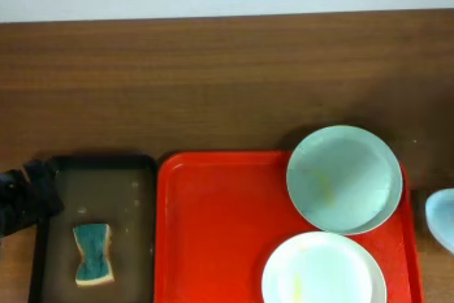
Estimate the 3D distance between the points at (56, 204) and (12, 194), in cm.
4.9
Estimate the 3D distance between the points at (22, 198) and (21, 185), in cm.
1.4
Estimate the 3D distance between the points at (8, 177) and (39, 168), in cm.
3.8
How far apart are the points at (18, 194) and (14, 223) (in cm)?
3.2
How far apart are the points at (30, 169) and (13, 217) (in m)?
0.06
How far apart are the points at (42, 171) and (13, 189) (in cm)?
4.0
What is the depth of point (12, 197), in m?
0.65
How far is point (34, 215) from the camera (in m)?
0.65
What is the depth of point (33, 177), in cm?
67.2
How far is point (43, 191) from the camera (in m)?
0.67
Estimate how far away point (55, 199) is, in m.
0.67
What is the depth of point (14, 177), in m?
0.65
